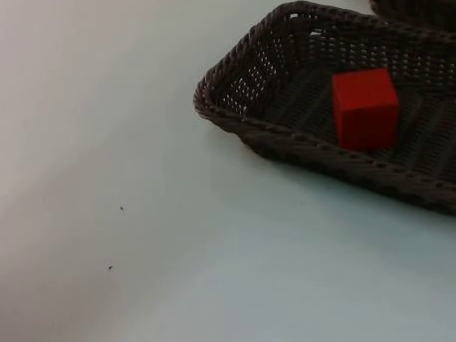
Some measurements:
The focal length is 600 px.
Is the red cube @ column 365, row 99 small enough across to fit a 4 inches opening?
Yes.
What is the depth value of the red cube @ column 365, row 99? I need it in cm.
Along the camera's viewing axis, the red cube @ column 365, row 99 is 51.1 centimetres out.
